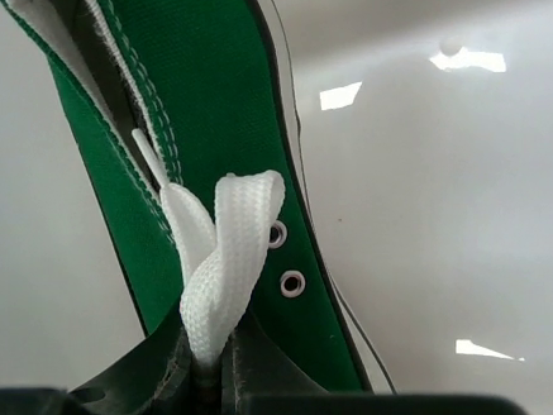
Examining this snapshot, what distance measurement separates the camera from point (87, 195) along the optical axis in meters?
0.21

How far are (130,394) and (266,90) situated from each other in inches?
3.28

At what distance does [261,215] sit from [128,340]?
0.14 meters

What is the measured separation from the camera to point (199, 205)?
0.12 m

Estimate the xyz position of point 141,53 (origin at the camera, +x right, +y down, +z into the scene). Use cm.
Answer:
(-3.1, -3.5, 11.3)

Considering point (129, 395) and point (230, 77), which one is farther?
point (230, 77)

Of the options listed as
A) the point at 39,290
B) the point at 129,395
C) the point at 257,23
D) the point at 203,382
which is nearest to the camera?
the point at 129,395

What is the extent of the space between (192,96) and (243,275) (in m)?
0.04

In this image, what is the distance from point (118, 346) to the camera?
21.4 centimetres

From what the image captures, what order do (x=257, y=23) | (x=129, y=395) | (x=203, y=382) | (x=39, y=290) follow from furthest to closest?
(x=39, y=290) → (x=257, y=23) → (x=203, y=382) → (x=129, y=395)

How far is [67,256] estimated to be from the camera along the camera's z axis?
19.7 centimetres

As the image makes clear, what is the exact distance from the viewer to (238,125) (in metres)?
0.13

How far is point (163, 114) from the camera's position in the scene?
11.8 cm

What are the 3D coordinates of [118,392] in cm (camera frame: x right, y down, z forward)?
(-2.4, 2.8, 7.2)

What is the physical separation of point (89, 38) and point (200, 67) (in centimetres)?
2.7

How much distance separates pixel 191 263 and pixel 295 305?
0.107 ft

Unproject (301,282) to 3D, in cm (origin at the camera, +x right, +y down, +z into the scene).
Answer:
(0.6, 2.0, 13.2)

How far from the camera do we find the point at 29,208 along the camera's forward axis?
0.19 metres

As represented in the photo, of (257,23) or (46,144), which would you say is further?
(46,144)

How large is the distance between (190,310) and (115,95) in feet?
0.19

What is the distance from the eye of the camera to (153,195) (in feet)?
0.41

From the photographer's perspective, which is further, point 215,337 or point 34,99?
point 34,99

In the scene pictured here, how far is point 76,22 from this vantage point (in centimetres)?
11.5
